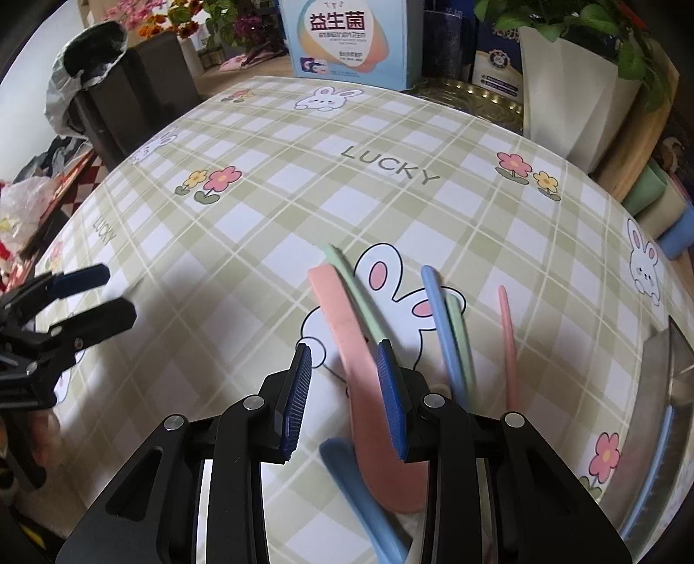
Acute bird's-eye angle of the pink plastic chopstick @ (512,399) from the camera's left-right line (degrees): 85
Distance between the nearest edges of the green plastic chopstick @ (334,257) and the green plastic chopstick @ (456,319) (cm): 4.0
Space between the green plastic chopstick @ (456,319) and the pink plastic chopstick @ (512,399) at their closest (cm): 2.0
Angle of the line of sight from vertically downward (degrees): 29
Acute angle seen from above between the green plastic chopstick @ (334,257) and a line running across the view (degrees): 64
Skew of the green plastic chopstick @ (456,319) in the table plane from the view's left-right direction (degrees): 83
